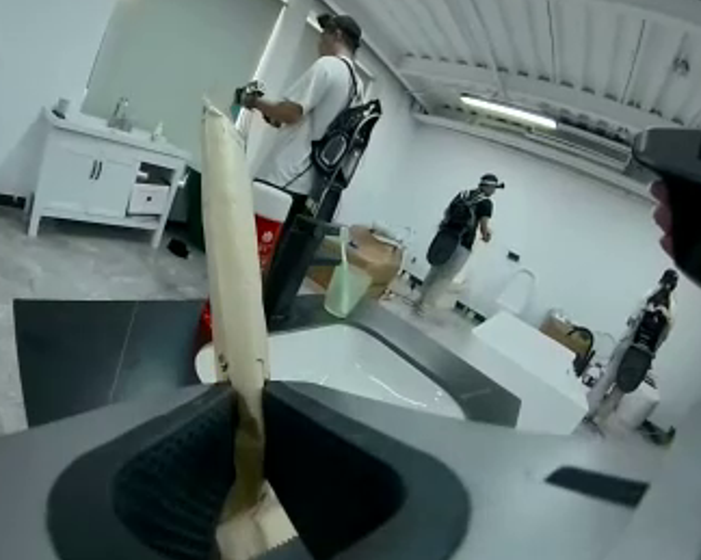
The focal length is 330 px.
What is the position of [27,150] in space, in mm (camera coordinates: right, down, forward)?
(-2113, -830, 1357)

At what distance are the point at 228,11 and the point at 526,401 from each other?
132.46 inches

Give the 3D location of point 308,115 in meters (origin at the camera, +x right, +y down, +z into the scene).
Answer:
(-0.164, -0.757, 1.389)

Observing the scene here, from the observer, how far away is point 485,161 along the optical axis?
4879 mm

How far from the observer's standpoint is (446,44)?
319.3 cm

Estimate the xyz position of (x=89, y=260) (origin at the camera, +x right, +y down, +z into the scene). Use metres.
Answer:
(-1.525, -0.071, 1.532)

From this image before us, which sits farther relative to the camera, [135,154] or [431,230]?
[431,230]

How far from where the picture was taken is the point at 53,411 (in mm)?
191

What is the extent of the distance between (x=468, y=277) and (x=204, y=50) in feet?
15.04

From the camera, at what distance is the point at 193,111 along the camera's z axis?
231.0 centimetres

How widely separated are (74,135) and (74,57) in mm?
690

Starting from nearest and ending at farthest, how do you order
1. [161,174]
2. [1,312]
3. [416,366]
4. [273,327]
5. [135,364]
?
[135,364] → [273,327] → [416,366] → [1,312] → [161,174]

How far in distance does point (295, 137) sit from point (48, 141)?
1427 mm

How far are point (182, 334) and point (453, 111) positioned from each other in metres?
5.64

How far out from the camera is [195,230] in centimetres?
245.8

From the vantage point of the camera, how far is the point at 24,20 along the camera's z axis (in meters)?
0.93

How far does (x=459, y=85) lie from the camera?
4067mm

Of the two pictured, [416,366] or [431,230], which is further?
[431,230]

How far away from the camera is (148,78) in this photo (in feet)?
6.06

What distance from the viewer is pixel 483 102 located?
3.72m

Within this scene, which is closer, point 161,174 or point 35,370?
point 35,370

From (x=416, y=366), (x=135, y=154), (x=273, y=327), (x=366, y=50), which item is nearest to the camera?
(x=273, y=327)

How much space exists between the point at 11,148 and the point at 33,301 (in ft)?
7.38
